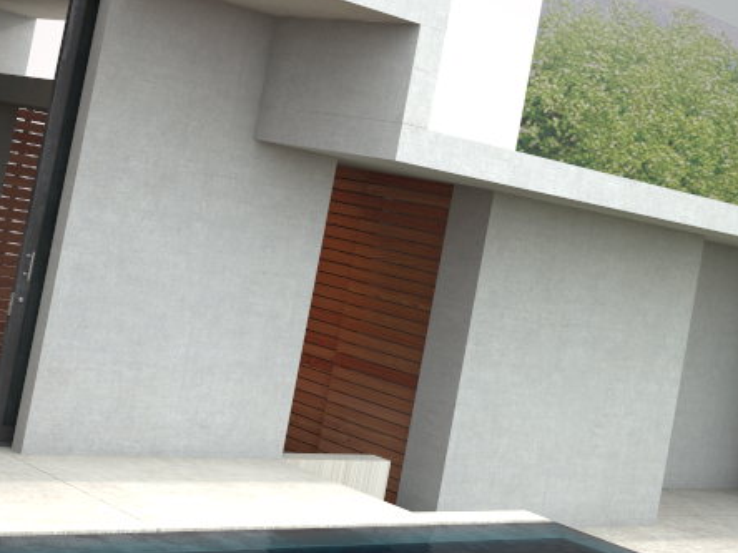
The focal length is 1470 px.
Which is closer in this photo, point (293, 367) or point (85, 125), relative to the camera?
point (85, 125)

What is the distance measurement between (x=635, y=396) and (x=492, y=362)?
2.22m

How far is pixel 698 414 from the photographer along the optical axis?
18.1 metres

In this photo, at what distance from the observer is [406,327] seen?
13574 mm

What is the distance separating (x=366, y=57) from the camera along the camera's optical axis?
32.6 ft

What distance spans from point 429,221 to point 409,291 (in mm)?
668

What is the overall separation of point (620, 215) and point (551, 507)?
2.84m

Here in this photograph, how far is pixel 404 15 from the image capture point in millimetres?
9493

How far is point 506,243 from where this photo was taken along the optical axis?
1286 centimetres

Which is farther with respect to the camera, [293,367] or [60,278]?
[293,367]

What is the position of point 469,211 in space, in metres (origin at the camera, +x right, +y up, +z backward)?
(0.88, 0.57, -12.82)

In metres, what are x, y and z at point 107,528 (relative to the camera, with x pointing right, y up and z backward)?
(-1.45, -1.39, -8.34)

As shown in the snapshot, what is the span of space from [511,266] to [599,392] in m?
1.91

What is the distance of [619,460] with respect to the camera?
571 inches

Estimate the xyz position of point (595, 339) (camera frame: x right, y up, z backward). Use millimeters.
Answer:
(2129, -579, -13960)

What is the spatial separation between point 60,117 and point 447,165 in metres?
2.64

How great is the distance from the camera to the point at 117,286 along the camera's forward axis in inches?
398

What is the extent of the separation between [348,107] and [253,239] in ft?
4.66

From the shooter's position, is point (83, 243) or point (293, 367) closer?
point (83, 243)

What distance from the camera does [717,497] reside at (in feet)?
58.7

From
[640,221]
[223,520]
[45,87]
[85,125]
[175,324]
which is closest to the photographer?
[223,520]

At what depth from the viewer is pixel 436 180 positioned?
42.2ft

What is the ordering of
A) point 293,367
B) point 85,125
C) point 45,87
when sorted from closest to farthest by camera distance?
point 85,125 → point 293,367 → point 45,87
